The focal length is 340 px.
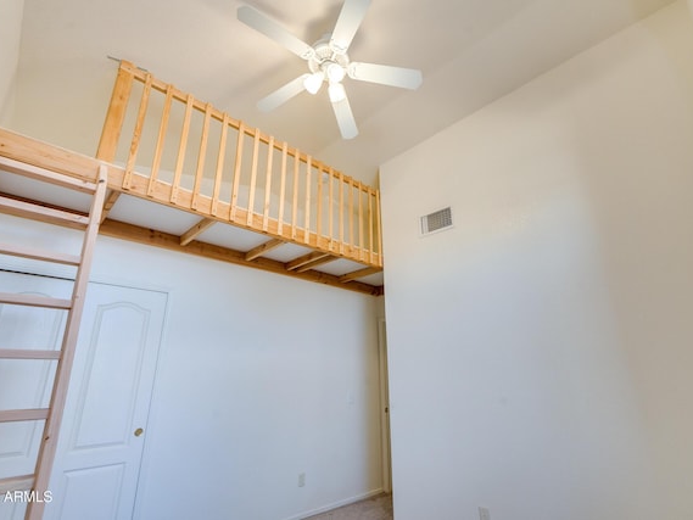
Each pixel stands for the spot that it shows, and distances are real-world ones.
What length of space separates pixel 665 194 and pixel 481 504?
2.47 metres

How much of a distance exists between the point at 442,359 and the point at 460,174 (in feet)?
5.70

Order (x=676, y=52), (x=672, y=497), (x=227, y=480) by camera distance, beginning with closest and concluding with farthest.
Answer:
(x=672, y=497) < (x=676, y=52) < (x=227, y=480)

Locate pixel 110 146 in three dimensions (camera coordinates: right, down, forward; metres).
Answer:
(-1.52, -0.73, 2.20)

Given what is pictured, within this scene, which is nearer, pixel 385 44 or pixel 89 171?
pixel 89 171

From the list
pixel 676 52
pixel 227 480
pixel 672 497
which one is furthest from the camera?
pixel 227 480

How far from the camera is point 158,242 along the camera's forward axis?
300 cm

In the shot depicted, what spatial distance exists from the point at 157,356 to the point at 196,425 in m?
0.68

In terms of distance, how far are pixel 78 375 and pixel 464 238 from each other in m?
3.20

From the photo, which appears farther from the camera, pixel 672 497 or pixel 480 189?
pixel 480 189

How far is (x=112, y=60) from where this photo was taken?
283cm

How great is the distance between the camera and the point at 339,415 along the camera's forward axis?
12.7 feet

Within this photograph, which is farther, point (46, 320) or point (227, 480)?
point (227, 480)

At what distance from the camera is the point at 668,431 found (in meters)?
1.81

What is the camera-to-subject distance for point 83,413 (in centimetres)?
243

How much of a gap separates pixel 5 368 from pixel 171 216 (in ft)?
4.57

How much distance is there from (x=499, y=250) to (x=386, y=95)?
179 cm

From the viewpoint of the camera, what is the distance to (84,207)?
257cm

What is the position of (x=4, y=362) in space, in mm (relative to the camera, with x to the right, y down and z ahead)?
(-2188, 657, 2213)

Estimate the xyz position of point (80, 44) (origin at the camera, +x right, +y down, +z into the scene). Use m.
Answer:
(-2.06, -1.67, 2.67)

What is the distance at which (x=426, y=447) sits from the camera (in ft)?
9.36

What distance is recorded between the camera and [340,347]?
4124mm

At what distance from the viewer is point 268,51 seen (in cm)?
277
